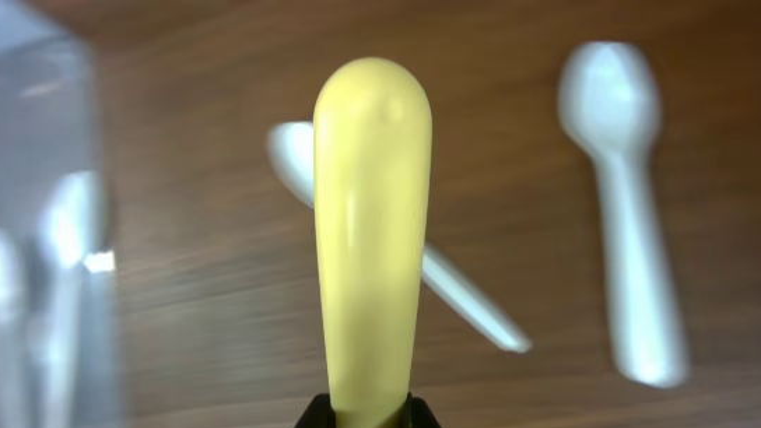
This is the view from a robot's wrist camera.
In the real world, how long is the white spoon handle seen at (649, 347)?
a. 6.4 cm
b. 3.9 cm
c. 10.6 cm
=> c.
